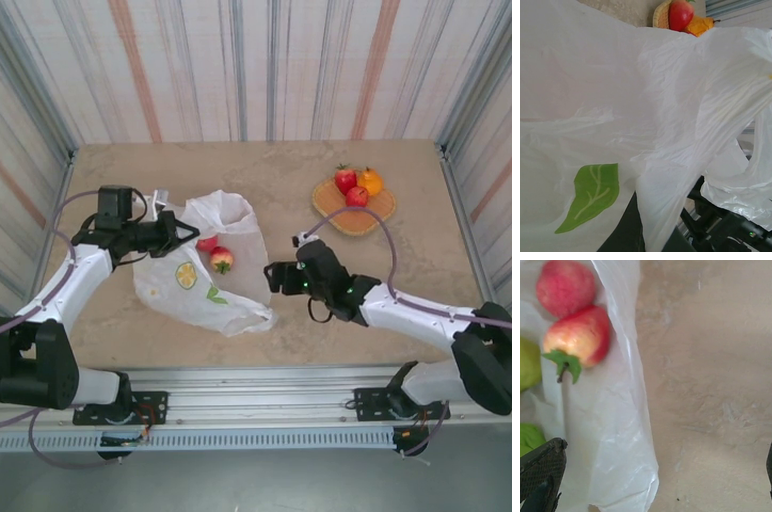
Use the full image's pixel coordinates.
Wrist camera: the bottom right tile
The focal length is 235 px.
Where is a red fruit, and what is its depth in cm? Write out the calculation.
Position in the image: (566, 286)
Edges: (537, 298), (591, 271)
Size in the image = √((591 - 537)² + (298 - 271)²) = 60 px
Real size ≈ 5.8 cm
Distance from the camera = focal length × real size / size in the image = 235 × 5.8 / 60 = 22.7 cm
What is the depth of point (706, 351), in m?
0.199
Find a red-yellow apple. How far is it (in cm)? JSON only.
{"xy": [579, 335], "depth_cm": 20.7}
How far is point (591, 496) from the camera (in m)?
0.207
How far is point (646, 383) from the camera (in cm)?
21.5
